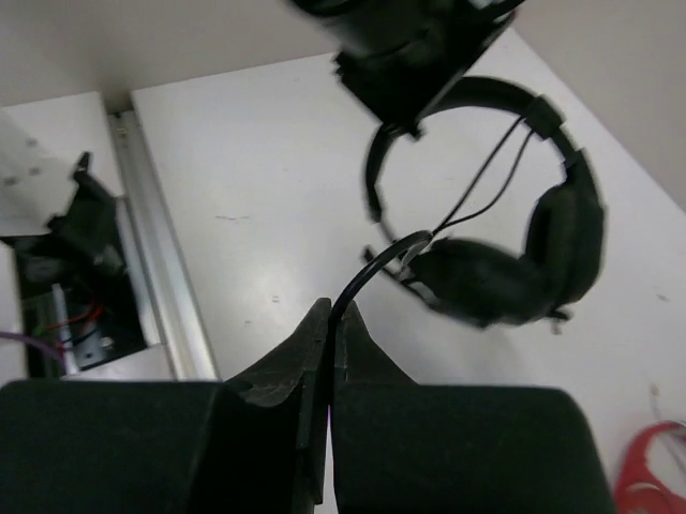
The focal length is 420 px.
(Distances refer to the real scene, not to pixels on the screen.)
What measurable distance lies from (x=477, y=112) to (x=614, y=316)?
0.37 m

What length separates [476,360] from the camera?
1.565ft

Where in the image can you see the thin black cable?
(370, 274)

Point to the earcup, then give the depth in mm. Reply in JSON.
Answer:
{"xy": [482, 283], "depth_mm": 275}

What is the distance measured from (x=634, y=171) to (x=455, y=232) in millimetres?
341

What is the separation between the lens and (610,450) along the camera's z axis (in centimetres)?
44.2

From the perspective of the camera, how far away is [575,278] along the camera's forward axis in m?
0.28

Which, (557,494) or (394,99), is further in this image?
(394,99)

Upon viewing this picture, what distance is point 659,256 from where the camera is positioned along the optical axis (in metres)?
0.58

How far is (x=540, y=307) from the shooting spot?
277 mm

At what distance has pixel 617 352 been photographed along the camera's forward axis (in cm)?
50.3

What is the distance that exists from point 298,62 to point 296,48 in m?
0.02

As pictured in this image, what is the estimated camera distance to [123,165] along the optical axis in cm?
56.4

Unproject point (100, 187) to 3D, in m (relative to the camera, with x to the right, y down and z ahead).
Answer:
(-0.228, -0.060, 0.376)

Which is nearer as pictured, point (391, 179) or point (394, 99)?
point (394, 99)

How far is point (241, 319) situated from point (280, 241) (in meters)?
0.11

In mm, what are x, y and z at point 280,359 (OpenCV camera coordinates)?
(-15, 22, 90)

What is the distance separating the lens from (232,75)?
0.65 meters
